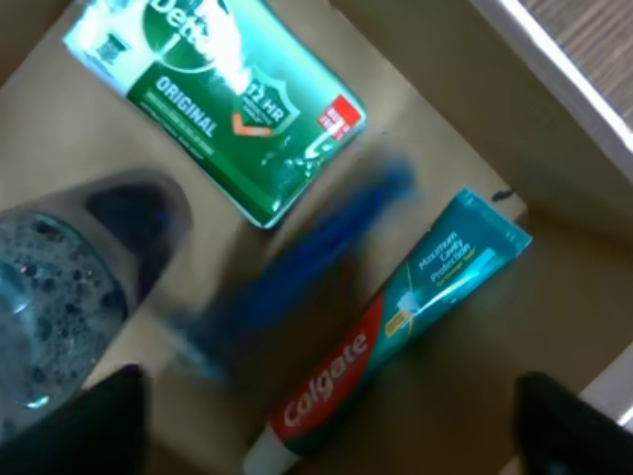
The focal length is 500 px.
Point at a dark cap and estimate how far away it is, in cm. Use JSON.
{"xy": [136, 219], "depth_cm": 14.5}
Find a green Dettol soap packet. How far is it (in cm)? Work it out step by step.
Position in the image: (219, 84)
Edges: (151, 118), (261, 0)
Size in the image = √((261 − 151)² + (118 − 0)²) = 161 px
Real size ≈ 5.2 cm
Depth = focal length × real size / size in the image = 500 × 5.2 / 161 = 16.1 cm
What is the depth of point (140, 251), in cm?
13.5
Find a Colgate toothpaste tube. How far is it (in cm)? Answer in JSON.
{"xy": [396, 338], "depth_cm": 19.5}
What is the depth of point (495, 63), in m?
0.111
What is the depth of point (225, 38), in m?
0.154
